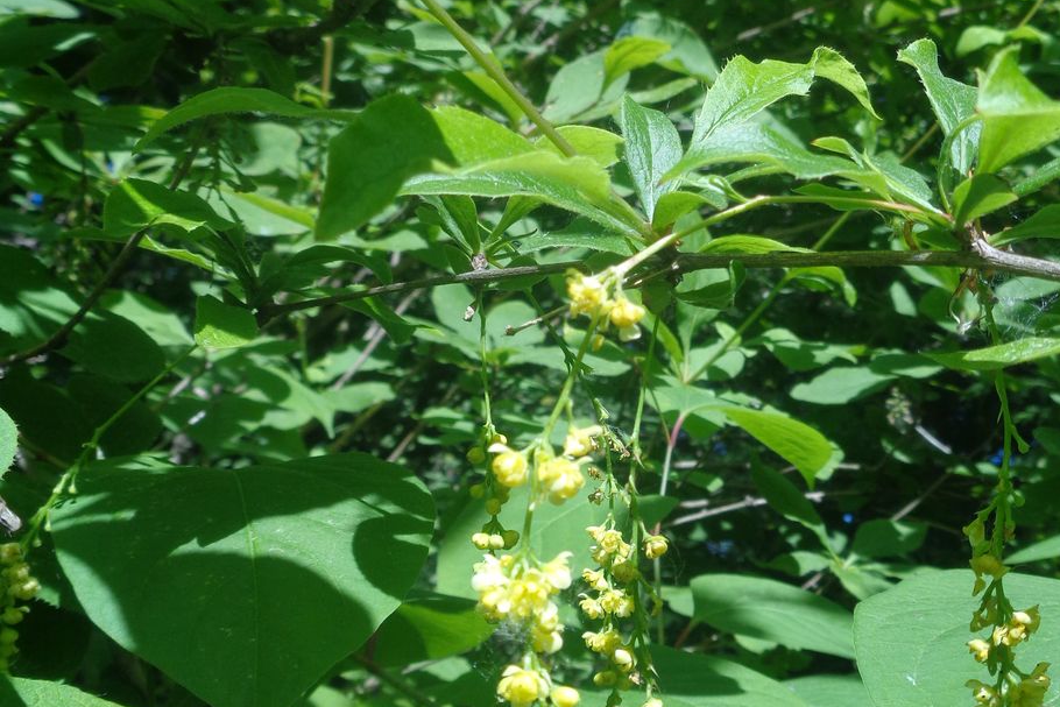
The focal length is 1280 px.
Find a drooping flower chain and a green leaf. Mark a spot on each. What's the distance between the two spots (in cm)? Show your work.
Drooping flower chain: pixel (542, 589), depth ≈ 14.2 cm
Green leaf: pixel (245, 571), depth ≈ 16.7 cm
Difference in the image plane ≈ 4.1 cm
Depth difference = 16.7 - 14.2 = 2.5 cm
Distance = √(difference in the image plane² + depth difference²) = √(4.1² + 2.5²) = 4.8 cm
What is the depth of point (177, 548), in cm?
16.9
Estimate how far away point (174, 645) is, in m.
0.158
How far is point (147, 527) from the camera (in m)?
0.172
